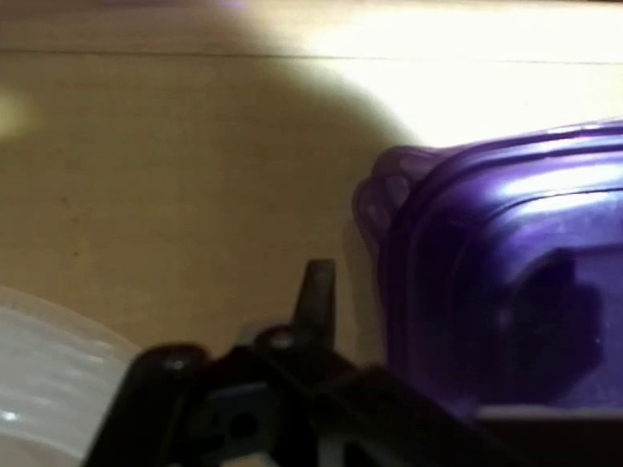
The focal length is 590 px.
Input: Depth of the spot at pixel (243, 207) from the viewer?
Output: ~9.0 inches
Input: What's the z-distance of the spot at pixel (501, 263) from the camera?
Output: ~7.8 inches
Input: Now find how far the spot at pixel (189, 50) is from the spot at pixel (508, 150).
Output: ~4.7 inches
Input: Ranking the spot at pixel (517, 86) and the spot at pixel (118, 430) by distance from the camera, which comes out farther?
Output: the spot at pixel (517, 86)
